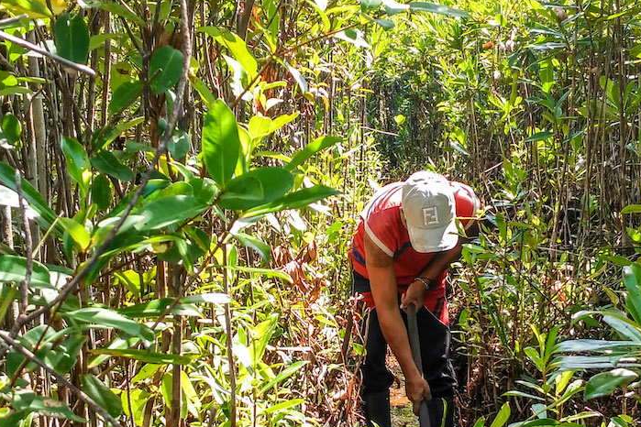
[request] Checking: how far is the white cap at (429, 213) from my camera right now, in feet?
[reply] By my estimate, the white cap at (429, 213) is 9.6 feet from the camera.
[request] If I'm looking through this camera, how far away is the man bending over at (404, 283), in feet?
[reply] Along the camera's viewing axis, the man bending over at (404, 283) is 10.9 feet out.
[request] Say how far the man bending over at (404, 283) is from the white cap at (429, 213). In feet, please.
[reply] Taking depth into account, the man bending over at (404, 283) and the white cap at (429, 213) are 1.5 feet apart.
